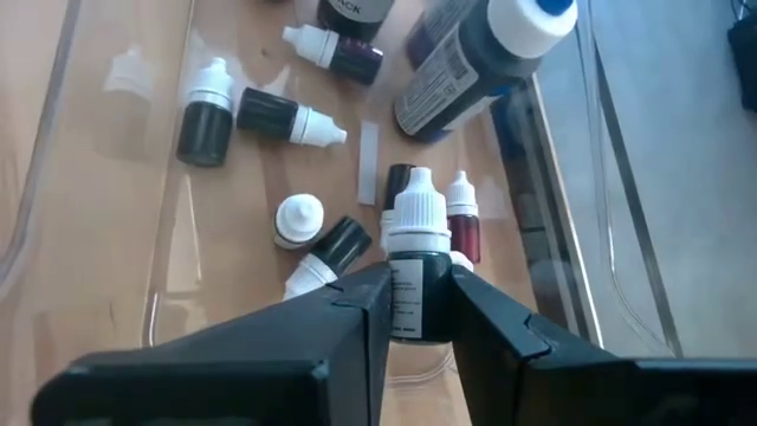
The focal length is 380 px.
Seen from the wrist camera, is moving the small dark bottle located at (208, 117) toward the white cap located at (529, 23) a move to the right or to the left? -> right
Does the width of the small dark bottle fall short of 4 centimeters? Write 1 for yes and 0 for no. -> 1
